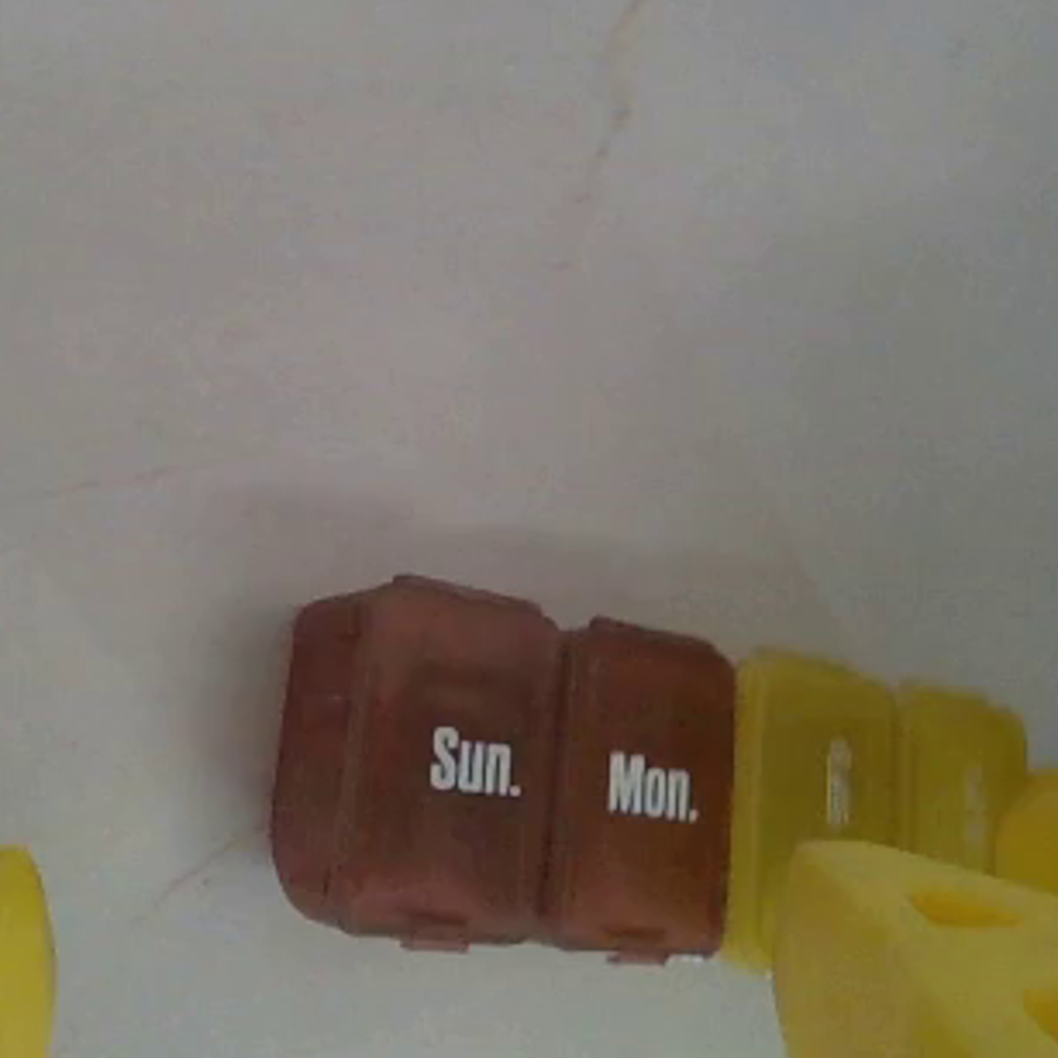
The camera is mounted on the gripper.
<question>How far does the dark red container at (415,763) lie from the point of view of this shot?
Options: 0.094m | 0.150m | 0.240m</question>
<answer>0.150m</answer>
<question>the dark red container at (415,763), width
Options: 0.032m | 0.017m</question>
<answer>0.032m</answer>
